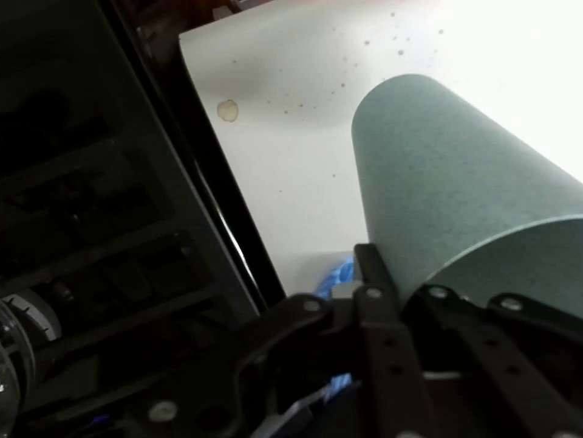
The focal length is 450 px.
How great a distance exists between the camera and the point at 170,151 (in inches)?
9.04

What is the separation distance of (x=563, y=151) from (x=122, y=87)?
0.286m

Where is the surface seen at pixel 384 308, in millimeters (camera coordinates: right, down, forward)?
(24, 24, 117)

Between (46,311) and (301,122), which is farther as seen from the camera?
(46,311)

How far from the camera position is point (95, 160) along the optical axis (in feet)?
0.725

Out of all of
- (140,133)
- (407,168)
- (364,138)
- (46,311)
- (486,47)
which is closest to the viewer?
(407,168)

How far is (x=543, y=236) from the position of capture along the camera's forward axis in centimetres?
17.0

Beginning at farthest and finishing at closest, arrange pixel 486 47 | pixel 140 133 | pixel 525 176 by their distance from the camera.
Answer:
1. pixel 486 47
2. pixel 140 133
3. pixel 525 176

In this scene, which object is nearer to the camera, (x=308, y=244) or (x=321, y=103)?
(x=321, y=103)

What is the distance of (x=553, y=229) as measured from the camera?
16.7cm

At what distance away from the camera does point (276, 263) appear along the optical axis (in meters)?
0.313

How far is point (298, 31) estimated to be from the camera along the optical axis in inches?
9.65

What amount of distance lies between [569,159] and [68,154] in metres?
0.318

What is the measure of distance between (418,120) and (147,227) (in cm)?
15.6

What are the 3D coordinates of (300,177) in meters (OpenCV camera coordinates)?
(0.006, -0.026, 0.285)

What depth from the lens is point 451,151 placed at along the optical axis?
148 mm

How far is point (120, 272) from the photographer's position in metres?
0.285

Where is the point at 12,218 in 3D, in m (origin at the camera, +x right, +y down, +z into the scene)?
(-0.162, 0.000, 0.262)

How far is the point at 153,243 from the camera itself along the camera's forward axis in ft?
0.842

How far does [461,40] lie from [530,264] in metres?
0.149

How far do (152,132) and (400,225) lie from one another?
0.139 meters

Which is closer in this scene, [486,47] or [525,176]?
[525,176]

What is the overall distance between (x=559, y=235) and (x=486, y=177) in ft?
0.186
